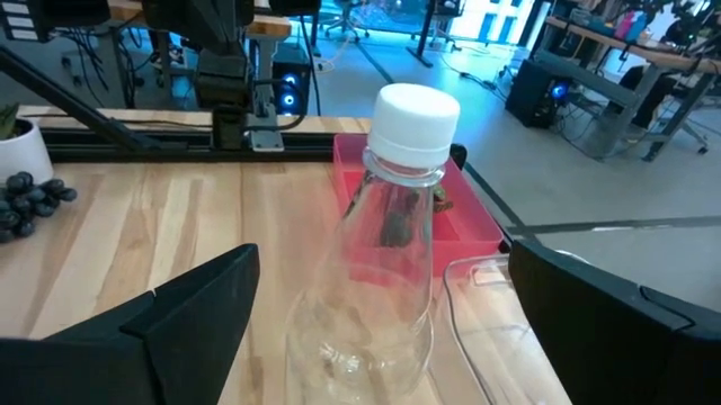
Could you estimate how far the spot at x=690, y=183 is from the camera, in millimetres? about 2838 mm
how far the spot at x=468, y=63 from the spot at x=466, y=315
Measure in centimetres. about 478.3 cm
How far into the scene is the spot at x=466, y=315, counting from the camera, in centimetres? about 42.3 cm
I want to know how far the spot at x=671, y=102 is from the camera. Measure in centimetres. about 300.7 cm
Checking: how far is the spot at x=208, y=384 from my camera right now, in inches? about 3.1 in
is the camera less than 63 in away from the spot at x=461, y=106 no
